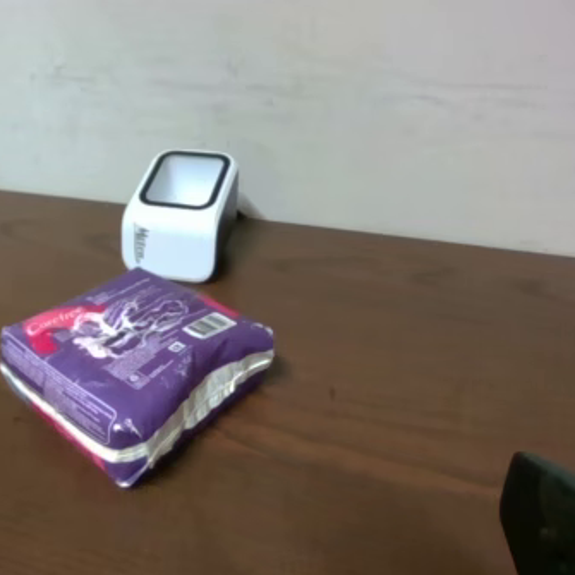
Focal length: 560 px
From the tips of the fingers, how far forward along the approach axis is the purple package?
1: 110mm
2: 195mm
2: 195mm

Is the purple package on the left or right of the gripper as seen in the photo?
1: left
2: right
1: left

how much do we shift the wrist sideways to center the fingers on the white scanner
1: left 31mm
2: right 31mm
1: left 31mm

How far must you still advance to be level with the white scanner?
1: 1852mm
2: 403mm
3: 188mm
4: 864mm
2: 403mm

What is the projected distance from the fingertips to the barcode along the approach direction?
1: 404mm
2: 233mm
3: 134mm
2: 233mm

